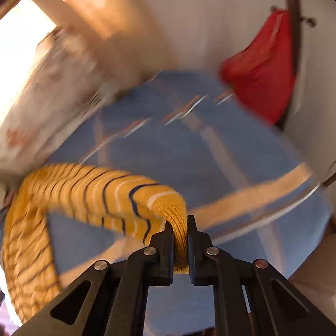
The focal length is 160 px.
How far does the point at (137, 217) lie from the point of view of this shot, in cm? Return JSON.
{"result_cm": 15.0}

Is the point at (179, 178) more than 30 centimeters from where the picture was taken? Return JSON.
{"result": false}

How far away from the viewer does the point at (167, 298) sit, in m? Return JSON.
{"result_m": 0.142}

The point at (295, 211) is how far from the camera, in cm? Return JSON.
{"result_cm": 14.3}

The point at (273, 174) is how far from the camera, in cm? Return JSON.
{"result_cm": 17.5}

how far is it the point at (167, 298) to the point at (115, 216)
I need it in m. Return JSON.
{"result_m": 0.118}

